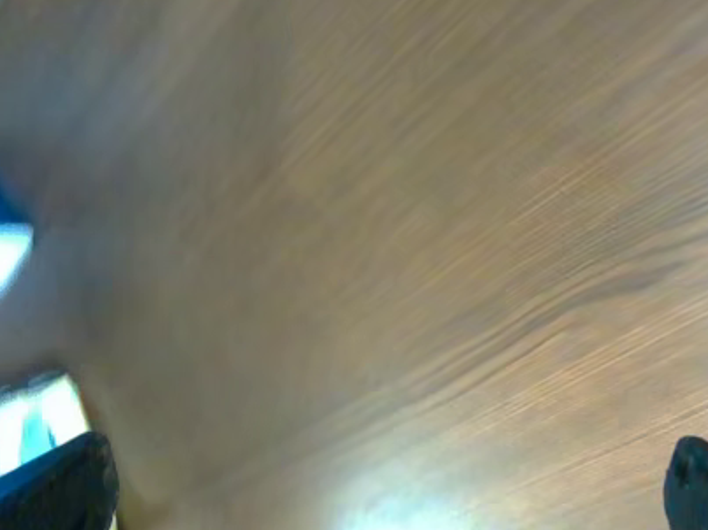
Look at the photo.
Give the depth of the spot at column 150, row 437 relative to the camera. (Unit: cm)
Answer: About 48.6 centimeters.
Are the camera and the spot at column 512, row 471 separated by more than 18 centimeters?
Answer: Yes.
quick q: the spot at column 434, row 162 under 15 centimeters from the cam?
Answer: No.
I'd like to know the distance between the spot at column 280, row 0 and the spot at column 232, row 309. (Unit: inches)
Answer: About 8.2 inches.
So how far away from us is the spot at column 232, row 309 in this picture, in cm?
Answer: About 41.3 centimeters.
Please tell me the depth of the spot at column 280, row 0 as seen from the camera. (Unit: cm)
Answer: About 33.9 centimeters.
